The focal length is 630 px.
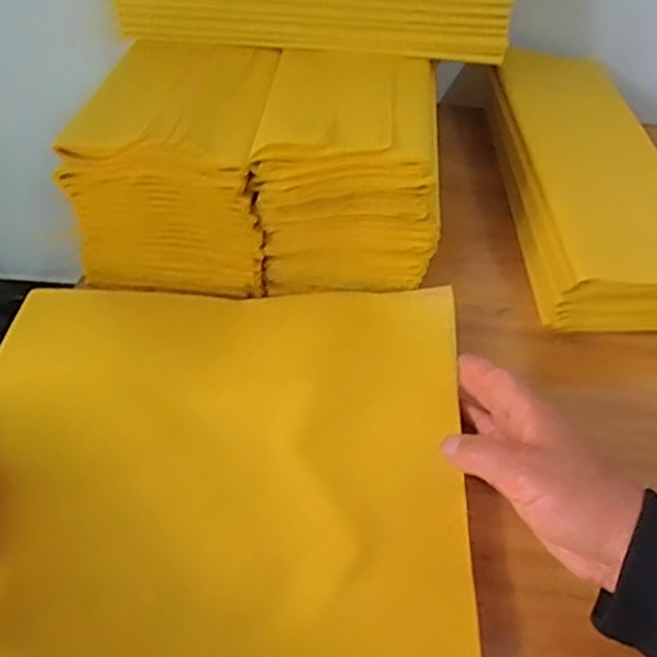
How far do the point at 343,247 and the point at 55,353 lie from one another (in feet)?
0.685

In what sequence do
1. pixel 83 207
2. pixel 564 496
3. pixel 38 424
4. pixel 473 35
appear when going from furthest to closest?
pixel 473 35 → pixel 83 207 → pixel 38 424 → pixel 564 496

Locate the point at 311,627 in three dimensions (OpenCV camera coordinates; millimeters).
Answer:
(-9, 153, 324)

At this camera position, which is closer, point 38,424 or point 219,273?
point 38,424

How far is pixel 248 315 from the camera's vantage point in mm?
459

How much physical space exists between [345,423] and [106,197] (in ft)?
0.737

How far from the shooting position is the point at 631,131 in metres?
0.532

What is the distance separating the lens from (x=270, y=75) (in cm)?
49.8

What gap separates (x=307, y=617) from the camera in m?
0.327

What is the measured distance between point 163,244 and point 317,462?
0.199m

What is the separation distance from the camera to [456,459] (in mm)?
337

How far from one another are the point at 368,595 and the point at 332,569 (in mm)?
23

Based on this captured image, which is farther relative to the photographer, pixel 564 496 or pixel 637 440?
pixel 637 440

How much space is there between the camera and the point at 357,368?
1.377 feet

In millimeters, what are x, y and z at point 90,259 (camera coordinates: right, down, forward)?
(-183, -53, 485)

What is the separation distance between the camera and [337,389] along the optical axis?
1.348 feet

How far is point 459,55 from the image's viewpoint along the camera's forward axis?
0.507m

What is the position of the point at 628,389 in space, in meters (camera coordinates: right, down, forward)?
(0.209, 0.043, 0.441)

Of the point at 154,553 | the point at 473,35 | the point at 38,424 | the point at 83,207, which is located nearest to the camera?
the point at 154,553

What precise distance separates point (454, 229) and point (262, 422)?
0.257 metres

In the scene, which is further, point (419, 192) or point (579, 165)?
point (579, 165)

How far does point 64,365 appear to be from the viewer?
0.409m

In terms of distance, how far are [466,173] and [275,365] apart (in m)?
0.294
